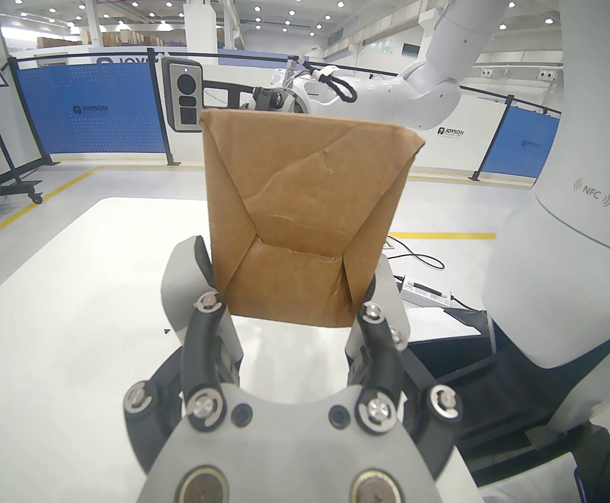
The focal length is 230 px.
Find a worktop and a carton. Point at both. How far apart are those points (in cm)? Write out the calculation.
Worktop: pixel (85, 296), depth ≈ 32.2 cm
Carton: pixel (305, 190), depth ≈ 8.6 cm
Difference across the image ≈ 32.1 cm
Depth difference = 32.2 − 8.6 = 23.6 cm
Distance = √(difference across the image² + depth difference²) = √(32.1² + 23.6²) = 39.8 cm
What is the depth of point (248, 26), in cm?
492.1
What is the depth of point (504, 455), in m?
0.480
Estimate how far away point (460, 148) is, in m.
3.027
